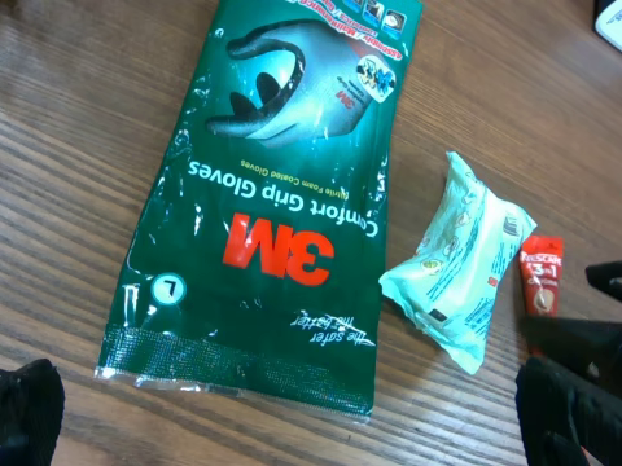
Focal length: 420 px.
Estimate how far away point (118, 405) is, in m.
0.194
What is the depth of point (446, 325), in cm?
24.3
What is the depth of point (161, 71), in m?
0.240
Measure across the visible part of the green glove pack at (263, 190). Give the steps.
Actual size: about 13.1 cm
Opposite edges: (159, 175), (386, 209)
Size in pixels = sqrt((386 - 159)^2 + (209 - 175)^2) = 230 px
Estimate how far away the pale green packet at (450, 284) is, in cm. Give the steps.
Actual size: about 9.6 cm
Opposite edges: (425, 332), (497, 198)
Size in pixels = sqrt((497 - 425)^2 + (332 - 198)^2) = 152 px
Distance = focal length * actual size / size in pixels = 420 * 9.6 / 152 = 26.5 cm
